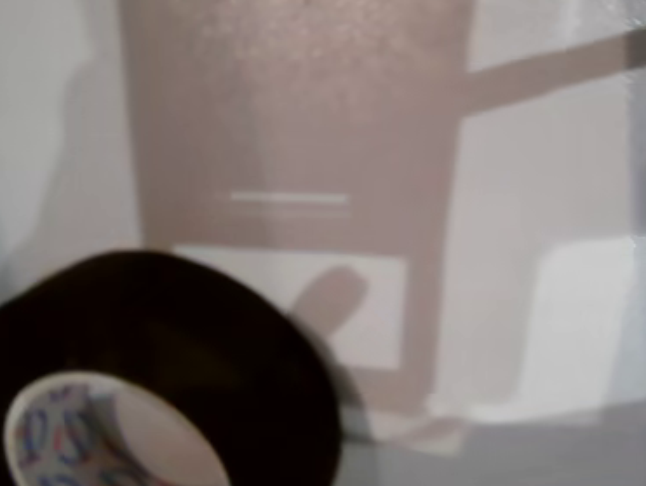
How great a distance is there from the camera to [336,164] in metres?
0.088

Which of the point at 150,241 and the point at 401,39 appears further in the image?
the point at 150,241

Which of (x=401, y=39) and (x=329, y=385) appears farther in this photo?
(x=329, y=385)

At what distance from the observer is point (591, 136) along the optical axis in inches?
2.86

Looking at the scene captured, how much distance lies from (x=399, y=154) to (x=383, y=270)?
19 millimetres

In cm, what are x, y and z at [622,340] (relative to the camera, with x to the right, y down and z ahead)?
(4.3, 1.4, 8.2)

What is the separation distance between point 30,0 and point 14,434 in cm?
7.5

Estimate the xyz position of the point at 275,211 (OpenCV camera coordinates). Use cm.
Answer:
(-0.7, -0.5, 9.5)

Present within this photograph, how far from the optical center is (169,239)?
106mm

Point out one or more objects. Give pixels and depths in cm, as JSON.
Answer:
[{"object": "black tape roll", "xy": [147, 431], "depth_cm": 12.8}, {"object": "white table", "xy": [573, 272], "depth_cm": 8.1}]

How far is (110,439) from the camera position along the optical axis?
133mm

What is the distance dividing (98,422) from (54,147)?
5.9cm

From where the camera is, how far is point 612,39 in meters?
0.067

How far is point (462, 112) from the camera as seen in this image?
0.078 metres

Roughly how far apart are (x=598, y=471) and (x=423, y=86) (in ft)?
0.221

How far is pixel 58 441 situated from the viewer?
0.126 meters

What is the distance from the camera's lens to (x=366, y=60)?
0.080 meters

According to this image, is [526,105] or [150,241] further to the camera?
[150,241]
